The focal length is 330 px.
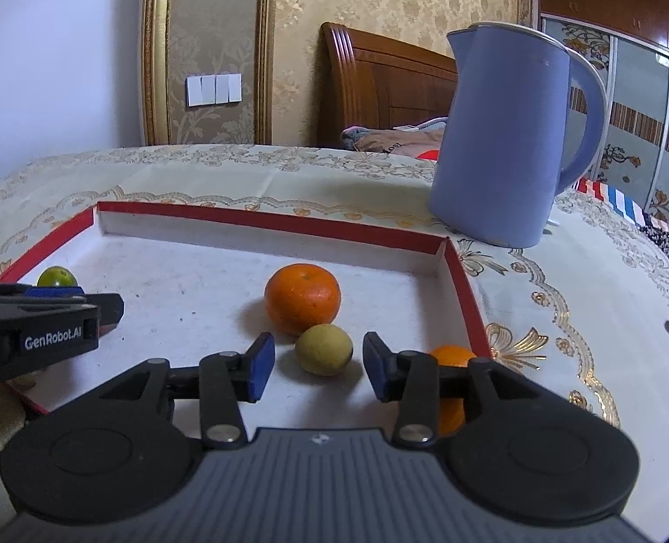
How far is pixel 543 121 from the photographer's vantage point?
250 mm

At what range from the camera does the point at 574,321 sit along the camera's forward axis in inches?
8.46

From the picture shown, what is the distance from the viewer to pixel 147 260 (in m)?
0.236

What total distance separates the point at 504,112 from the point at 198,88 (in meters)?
0.841

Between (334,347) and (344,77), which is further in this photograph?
(344,77)

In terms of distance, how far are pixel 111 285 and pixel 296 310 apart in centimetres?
15.3

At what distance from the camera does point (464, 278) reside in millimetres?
194

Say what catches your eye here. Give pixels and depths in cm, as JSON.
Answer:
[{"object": "yellow fruit", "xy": [323, 349], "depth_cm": 15.5}, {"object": "blue kettle", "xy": [505, 135], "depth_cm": 26.9}, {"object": "small orange", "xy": [453, 356], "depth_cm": 12.8}]

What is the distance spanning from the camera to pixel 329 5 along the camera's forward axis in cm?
91.4

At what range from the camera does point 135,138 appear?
0.804 metres

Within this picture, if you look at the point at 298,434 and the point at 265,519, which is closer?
the point at 265,519

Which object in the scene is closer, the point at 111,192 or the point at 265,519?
the point at 265,519

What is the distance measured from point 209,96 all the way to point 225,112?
76 mm

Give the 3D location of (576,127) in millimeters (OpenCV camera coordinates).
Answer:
(2401, -1384, 2331)

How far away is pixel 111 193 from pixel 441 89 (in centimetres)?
155.9

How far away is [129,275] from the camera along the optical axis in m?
0.219

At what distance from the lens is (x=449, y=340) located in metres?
0.189

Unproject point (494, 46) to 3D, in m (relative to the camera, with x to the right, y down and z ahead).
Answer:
(0.159, -0.216, 0.234)
